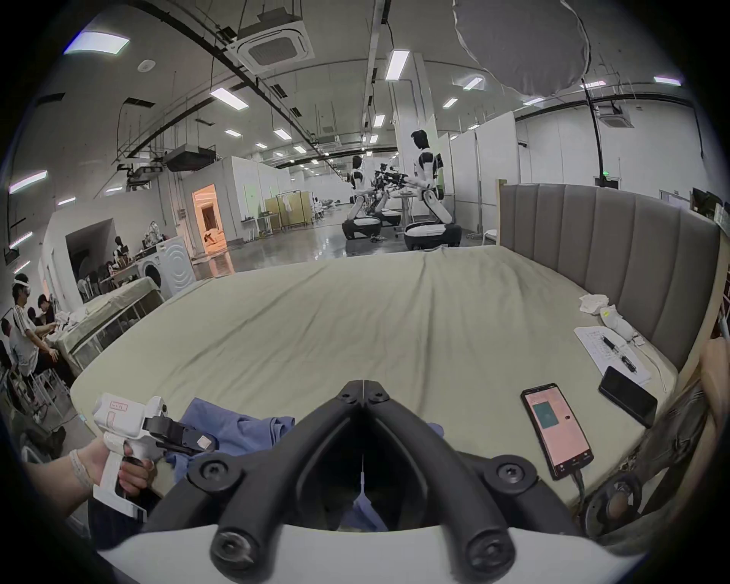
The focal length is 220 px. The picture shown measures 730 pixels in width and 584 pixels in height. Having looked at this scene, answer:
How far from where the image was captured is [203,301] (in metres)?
0.826

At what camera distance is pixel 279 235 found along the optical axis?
248.29 inches

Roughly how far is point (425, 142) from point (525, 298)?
7.905ft

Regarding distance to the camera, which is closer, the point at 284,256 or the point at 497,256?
the point at 497,256

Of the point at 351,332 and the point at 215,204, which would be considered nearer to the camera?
the point at 351,332

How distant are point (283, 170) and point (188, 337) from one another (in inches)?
322.90

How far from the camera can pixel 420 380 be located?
35.1 centimetres

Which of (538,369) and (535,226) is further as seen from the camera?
(535,226)

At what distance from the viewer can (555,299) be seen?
48.9 cm

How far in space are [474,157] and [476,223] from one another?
3.564 feet

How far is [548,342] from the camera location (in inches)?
14.09

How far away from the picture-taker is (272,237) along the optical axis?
6.178 metres

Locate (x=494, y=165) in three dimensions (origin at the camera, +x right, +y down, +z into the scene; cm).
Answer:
(174.5, -170.7, 224.8)

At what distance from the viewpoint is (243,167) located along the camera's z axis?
229.38 inches

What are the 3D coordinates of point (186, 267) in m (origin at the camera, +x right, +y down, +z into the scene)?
(-2.447, -0.336, 2.277)

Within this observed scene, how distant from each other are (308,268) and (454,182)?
3712mm

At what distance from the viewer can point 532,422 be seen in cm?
22.1

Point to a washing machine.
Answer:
[173,264]
